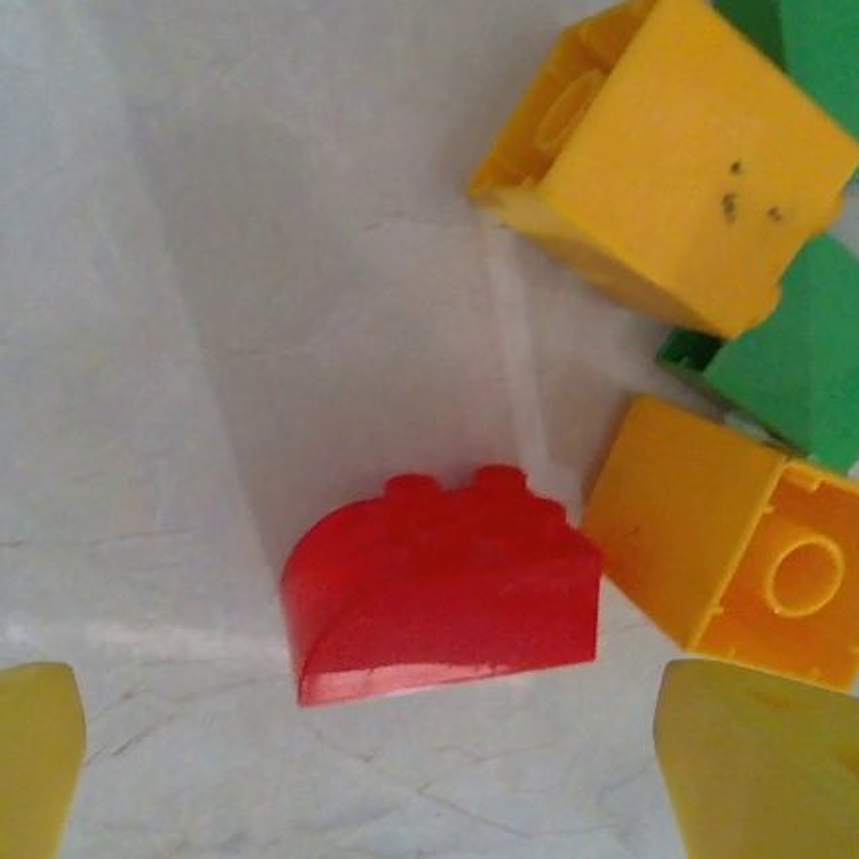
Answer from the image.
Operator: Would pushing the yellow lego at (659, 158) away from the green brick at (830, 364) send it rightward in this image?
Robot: No
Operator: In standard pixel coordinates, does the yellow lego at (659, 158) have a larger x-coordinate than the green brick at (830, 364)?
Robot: No
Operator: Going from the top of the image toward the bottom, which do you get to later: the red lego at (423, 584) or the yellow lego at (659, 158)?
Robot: The red lego
